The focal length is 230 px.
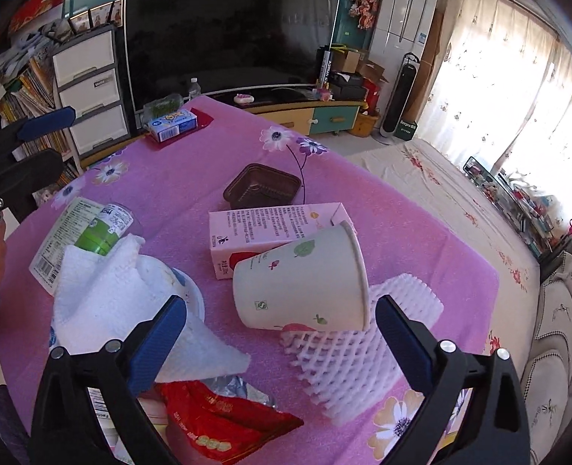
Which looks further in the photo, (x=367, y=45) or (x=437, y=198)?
(x=367, y=45)

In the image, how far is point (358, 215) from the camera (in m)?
0.263

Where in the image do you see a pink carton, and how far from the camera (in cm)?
(267,229), 17.8 cm

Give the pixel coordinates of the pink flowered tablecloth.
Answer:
(193, 169)

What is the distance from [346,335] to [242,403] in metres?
0.098

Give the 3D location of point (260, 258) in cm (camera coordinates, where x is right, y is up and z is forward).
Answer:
(-1.7, -1.7, 14.9)

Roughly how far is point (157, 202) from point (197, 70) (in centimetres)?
134.4

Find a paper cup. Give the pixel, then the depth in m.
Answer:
(301, 285), 0.131 m

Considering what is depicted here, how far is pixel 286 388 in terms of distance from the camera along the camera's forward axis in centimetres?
14.9

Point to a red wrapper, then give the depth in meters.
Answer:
(223, 419), 0.093 meters

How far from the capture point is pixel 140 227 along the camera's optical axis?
0.719 feet

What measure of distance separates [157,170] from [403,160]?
5.423 feet

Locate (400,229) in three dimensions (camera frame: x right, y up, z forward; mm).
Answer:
(139, 4, 253)

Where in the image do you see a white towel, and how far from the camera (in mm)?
(107,300), 106 mm

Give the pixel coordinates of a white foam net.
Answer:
(357,363)

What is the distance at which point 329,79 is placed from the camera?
5.010 ft

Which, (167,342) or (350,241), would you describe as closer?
(167,342)

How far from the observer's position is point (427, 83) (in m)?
1.677

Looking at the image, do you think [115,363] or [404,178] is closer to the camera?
[115,363]

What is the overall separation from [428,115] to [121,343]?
2.821 metres

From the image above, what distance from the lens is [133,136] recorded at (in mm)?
929

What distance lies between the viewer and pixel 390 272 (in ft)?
0.736

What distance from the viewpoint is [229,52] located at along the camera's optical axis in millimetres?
1110
